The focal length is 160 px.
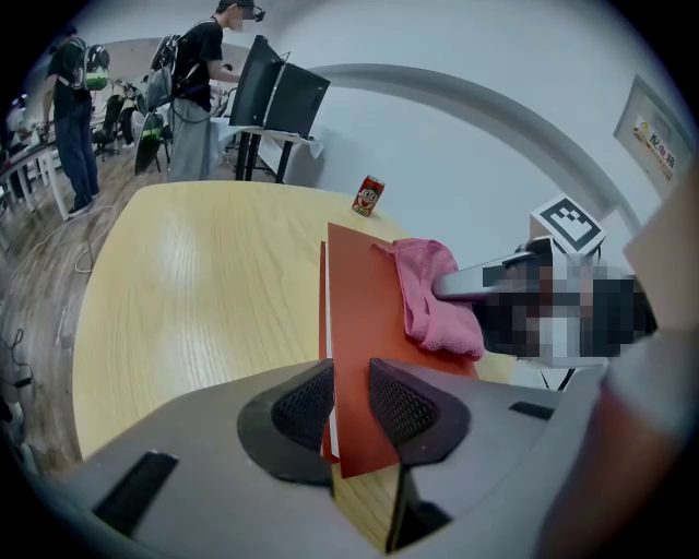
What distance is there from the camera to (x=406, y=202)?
968mm

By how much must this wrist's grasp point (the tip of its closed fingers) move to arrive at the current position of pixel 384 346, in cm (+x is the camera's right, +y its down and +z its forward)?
(2.1, 0.6, 2.3)

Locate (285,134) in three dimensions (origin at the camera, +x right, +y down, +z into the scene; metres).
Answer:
(-0.471, -1.026, 0.919)

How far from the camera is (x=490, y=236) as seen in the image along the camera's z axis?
68.5cm

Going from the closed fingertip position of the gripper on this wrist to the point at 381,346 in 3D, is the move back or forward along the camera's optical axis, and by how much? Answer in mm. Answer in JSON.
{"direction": "forward", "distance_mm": 22}

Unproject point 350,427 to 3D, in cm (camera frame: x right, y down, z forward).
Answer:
(-0.1, 10.7, 9.3)

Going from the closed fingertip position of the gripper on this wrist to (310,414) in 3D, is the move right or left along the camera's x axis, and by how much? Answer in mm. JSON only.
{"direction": "left", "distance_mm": 31}

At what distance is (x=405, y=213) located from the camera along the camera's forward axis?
99.1cm

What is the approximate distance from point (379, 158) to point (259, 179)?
177.9 cm

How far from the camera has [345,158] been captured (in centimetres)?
120.8

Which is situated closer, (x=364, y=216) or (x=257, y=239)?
(x=257, y=239)

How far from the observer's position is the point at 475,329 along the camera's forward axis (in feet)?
0.436

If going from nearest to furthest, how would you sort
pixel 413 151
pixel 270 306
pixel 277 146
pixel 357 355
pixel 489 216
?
pixel 357 355 → pixel 270 306 → pixel 489 216 → pixel 413 151 → pixel 277 146

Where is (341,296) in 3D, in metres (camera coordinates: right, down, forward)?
(-0.009, 0.017, 0.146)

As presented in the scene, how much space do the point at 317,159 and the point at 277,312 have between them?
1.802 metres

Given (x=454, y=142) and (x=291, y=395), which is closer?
(x=291, y=395)

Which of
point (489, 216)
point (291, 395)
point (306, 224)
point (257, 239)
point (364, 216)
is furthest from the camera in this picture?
point (489, 216)

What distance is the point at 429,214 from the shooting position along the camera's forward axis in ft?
2.917

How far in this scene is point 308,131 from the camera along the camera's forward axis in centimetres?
101.6

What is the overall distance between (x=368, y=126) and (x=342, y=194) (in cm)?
108.5

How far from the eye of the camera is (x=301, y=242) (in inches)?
8.86

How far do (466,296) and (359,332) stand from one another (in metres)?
0.105

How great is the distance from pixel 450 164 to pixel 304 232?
969 mm

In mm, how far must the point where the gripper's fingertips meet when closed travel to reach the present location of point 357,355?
16

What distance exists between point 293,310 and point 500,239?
97.7cm

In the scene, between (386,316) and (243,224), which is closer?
(386,316)

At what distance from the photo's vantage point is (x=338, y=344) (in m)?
0.124
